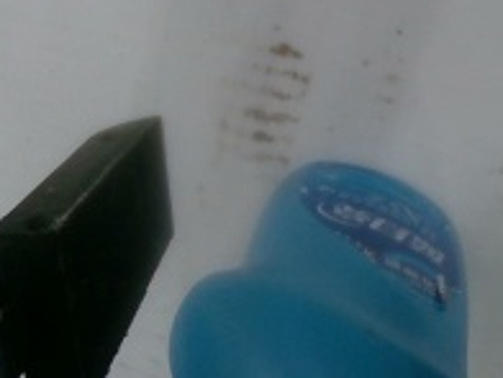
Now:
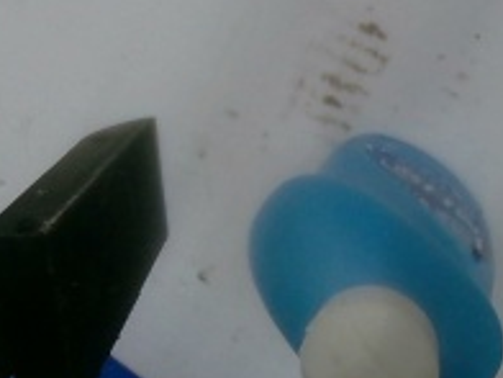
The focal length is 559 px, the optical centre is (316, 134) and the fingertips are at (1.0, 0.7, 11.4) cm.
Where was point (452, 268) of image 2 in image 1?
[405, 357]
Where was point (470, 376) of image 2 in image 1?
out of view
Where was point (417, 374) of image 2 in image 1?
out of view
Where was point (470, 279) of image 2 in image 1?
[432, 362]
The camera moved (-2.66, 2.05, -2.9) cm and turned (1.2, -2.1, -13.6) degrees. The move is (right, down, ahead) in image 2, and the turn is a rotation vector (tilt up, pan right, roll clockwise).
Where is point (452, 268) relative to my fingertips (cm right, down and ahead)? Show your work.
Match in image 1: (405, 357)
Lens distortion: small
Without the rotation = (405, 357) rotated by (-1.2, 2.1, 13.6) degrees = (370, 389)
Disparity in y = 389 - 268 = 121 px
Pixels from centre = 389 - 134 = 255 px
Depth = (focal length × move down - pixels from centre × move ahead) / disparity = (559 × 2.05 - 255 × (-2.9)) / 121 = (1145.95 - (-739.5)) / 121 = 1885.45 / 121 = 15.6 cm
Right of the camera = (x - centre x) × depth / focal length = (452 - 316) × 15.6 / 559 = 3.8 cm
Down from the camera = (y - centre y) × depth / focal length = (268 - 134) × 15.6 / 559 = 3.7 cm
From the fingertips = (right, down, depth) - fingertips = (3.8, 3.7, 15.6) - (1.0, 0.7, 11.4) = (2.8, 3.0, 4.2) cm
Is that point where the fingertips would close? no
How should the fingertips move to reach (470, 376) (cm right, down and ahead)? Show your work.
Match in image 1: out of view, so can't triangulate
Depth by eye ≈ 15.1 cm
Right of the camera = (x - centre x) × depth / focal length = (470 - 316) × 15.1 / 559 = 4.2 cm
Down from the camera = (y - centre y) × depth / focal length = (376 - 134) × 15.1 / 559 = 6.5 cm
From the fingertips = (right, down, depth) - fingertips = (4.2, 6.5, 15.1) - (1.0, 0.7, 11.4) = (3.2, 5.8, 3.7) cm
Is that point where the fingertips would close? no
